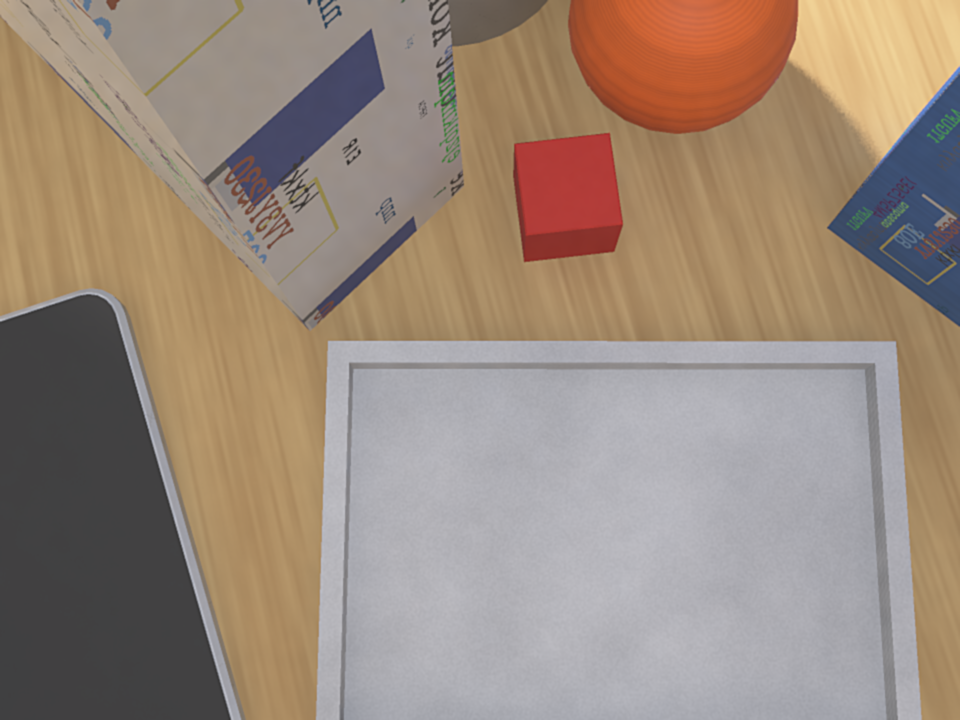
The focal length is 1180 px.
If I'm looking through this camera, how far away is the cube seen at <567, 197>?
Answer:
30.8 cm.
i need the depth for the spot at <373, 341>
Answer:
31.5 cm.
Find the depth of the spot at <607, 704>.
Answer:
30.4 cm.
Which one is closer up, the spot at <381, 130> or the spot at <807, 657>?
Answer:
The spot at <381, 130>.
